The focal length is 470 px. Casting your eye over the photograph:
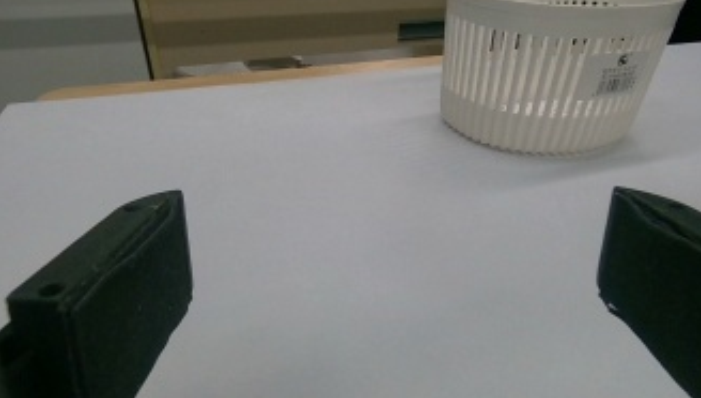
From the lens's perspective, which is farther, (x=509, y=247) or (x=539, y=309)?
(x=509, y=247)

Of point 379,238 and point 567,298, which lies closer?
point 567,298

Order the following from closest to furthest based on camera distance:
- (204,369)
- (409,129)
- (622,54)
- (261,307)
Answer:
(204,369), (261,307), (622,54), (409,129)

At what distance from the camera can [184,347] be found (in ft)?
0.601

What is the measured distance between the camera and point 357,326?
19.5 cm

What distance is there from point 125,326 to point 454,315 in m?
0.156

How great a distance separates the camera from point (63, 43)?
1222mm

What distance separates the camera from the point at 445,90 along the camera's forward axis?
345 mm

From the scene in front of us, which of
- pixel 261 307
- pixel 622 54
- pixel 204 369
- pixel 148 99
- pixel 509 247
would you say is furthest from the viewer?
pixel 148 99

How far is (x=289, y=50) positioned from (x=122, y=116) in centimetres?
118.6

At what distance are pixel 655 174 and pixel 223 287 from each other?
0.923 ft

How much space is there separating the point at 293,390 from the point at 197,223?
117 millimetres

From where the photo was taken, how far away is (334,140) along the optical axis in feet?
1.108

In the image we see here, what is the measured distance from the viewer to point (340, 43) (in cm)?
152.0

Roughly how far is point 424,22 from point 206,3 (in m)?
0.714

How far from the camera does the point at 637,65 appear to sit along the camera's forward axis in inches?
11.50

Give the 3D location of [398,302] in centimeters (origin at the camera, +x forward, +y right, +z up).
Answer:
(20.6, 2.1, -4.5)

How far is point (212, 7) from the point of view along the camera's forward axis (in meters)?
1.323

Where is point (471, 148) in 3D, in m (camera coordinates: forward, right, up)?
(0.331, 0.086, 0.036)

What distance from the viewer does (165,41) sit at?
4.394 feet

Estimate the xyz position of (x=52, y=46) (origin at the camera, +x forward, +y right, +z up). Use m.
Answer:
(1.217, -0.802, 0.411)

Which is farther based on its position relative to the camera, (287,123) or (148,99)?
(148,99)
